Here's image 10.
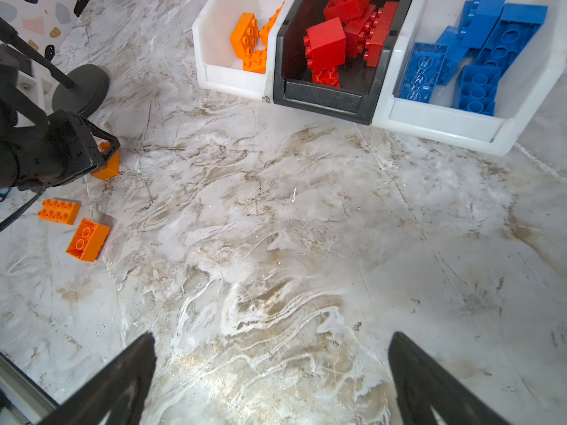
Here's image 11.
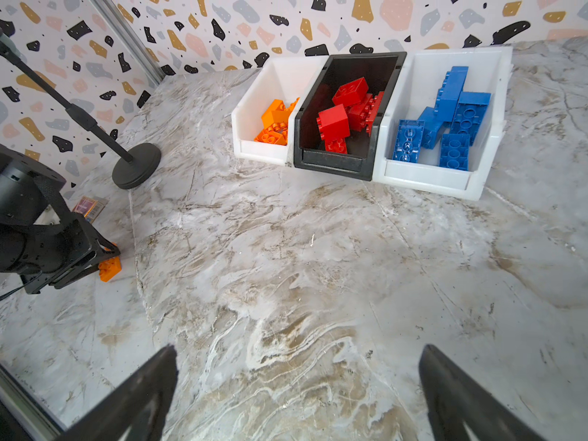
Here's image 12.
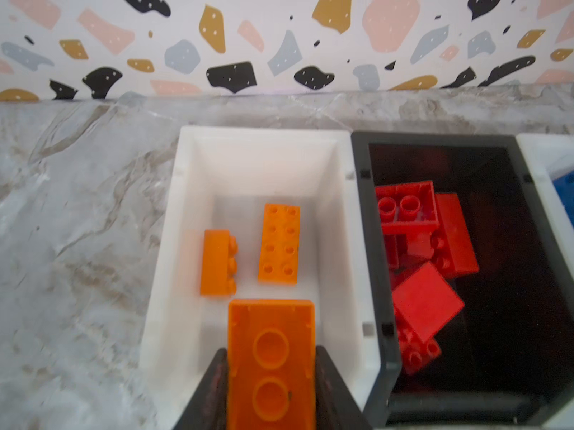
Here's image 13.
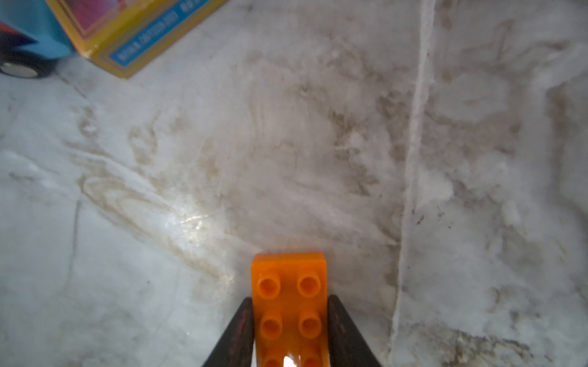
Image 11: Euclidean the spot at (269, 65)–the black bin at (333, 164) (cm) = 23.6
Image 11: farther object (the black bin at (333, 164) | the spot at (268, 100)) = spot at (268, 100)
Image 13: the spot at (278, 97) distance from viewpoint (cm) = 9.0
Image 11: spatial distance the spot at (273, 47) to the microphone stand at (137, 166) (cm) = 40.3
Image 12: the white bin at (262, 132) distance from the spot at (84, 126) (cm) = 22.0
